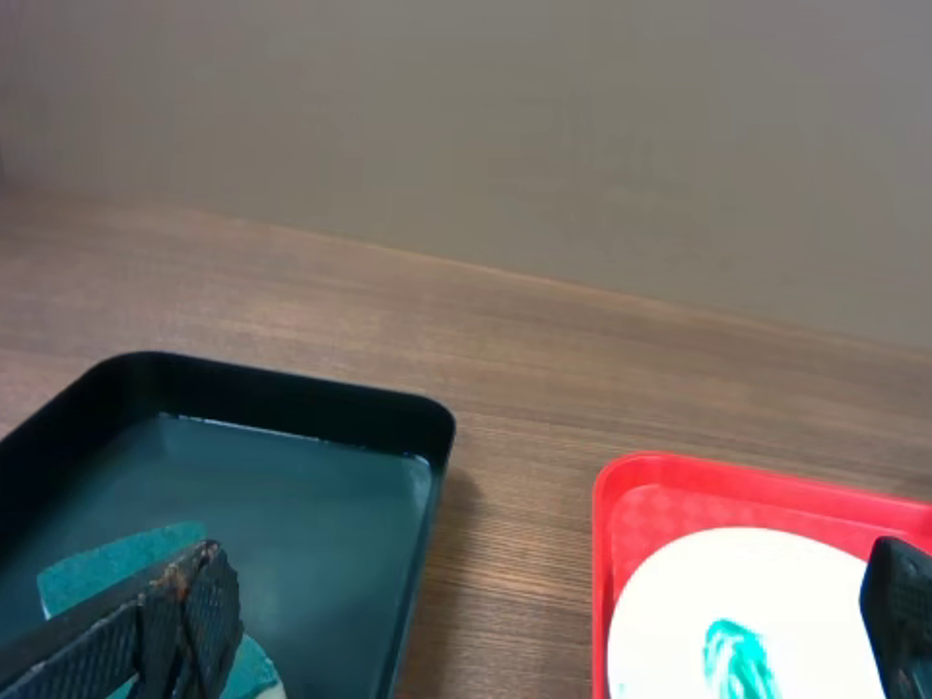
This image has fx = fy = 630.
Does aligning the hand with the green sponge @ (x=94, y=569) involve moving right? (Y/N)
N

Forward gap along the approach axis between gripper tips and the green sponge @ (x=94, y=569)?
The green sponge @ (x=94, y=569): 9.7 cm.

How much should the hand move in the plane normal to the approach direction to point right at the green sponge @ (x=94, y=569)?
It's 16.5 cm to the left and 9.8 cm down in the gripper's frame.

